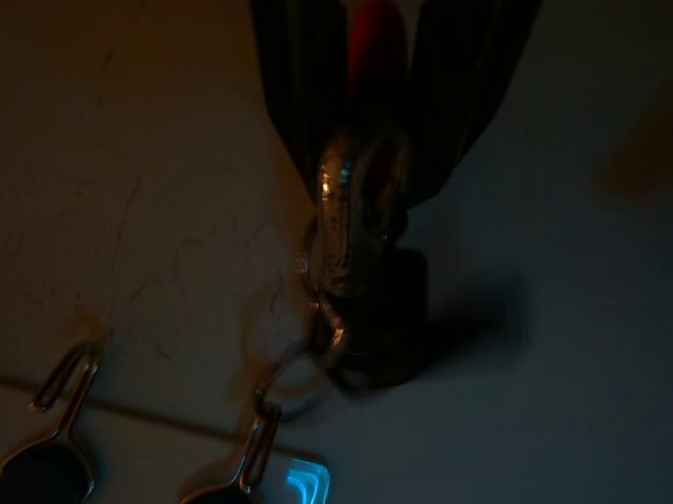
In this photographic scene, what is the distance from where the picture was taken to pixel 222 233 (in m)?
0.12

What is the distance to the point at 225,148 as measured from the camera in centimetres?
11.2

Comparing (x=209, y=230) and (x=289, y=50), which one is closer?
(x=289, y=50)

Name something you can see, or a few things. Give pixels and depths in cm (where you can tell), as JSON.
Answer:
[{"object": "silver clip", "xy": [343, 222], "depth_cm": 7.3}, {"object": "red tag", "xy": [376, 28]}]

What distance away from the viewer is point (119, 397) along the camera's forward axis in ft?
0.37

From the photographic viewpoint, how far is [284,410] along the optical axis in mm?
116

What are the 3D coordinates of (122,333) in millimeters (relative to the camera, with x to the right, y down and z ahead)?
(-59, 21, 114)

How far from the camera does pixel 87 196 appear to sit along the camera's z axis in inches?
4.39

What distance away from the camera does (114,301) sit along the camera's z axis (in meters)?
0.11

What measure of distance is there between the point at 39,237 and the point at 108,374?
4.2cm

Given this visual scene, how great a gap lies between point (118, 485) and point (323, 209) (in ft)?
0.33

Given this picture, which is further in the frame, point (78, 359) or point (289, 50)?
point (78, 359)

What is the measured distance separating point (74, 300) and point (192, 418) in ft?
0.15

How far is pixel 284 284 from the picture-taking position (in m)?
0.12

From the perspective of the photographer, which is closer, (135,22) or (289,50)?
(289,50)

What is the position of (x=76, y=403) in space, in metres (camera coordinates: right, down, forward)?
(-0.071, 0.039, 0.112)

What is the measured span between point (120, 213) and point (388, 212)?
0.08m

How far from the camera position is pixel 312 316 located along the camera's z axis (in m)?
0.12
